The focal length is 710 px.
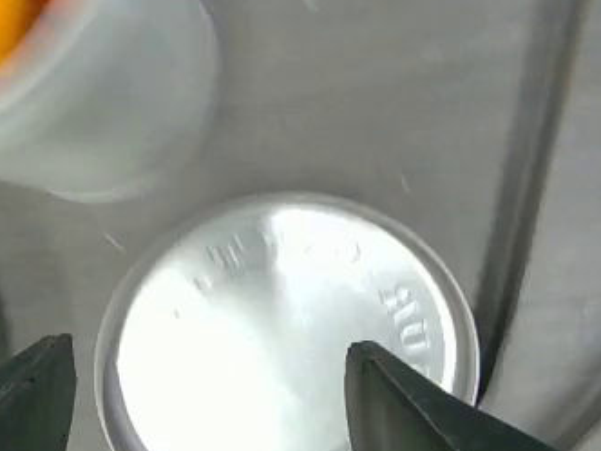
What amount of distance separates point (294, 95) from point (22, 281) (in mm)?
136

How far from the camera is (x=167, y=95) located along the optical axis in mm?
229

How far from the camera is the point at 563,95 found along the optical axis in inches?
11.19

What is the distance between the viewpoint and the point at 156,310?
28.5 centimetres

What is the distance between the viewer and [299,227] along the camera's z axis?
0.285 metres

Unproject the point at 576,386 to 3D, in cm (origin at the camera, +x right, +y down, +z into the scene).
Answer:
(10.4, 6.2, 28.0)

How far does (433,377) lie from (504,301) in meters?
0.040

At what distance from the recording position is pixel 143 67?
0.191 meters

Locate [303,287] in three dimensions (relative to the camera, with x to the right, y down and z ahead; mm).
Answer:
(1, 25, 284)

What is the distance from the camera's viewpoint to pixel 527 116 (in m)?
0.284

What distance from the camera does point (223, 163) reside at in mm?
287

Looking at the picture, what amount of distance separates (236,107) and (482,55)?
3.81 inches

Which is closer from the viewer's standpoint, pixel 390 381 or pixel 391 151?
pixel 390 381

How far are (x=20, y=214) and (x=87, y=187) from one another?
49 millimetres

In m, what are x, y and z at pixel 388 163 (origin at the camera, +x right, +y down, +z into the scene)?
(0.033, -0.024, 0.285)

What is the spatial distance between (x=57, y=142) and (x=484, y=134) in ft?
0.555

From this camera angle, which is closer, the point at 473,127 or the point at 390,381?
the point at 390,381

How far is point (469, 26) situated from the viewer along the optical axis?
0.286 meters

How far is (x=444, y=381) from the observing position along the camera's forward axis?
0.923ft
